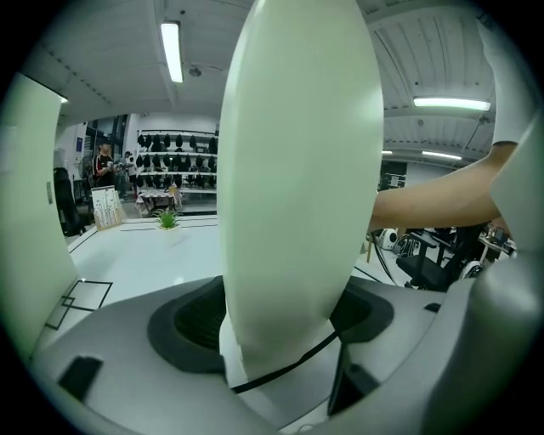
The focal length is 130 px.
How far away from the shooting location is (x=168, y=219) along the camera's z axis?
0.906ft

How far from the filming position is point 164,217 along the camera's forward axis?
0.885 ft

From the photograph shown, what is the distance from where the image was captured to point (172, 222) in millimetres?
282

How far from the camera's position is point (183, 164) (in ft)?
7.590

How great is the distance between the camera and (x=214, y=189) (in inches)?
114.25

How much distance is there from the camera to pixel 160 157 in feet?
6.618
